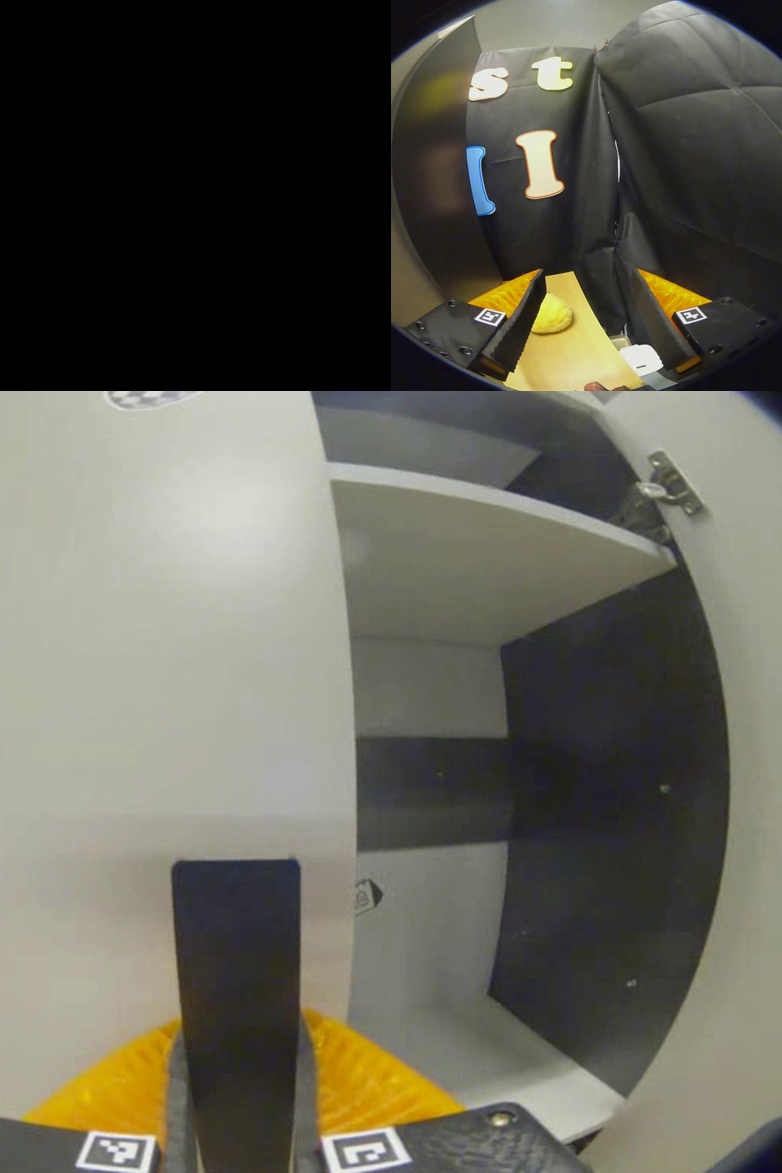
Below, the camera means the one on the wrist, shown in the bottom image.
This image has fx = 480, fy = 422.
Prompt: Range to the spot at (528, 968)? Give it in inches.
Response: Approximately 17.9 inches.

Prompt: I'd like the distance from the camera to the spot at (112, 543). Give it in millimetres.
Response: Approximately 118 millimetres.

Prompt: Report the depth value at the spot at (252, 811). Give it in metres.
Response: Approximately 0.134 metres.

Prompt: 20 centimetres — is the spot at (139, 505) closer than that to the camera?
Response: Yes.

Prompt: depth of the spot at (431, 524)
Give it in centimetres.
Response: Approximately 23.1 centimetres.

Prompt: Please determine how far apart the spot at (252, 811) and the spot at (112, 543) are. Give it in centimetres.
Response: Approximately 11.3 centimetres.

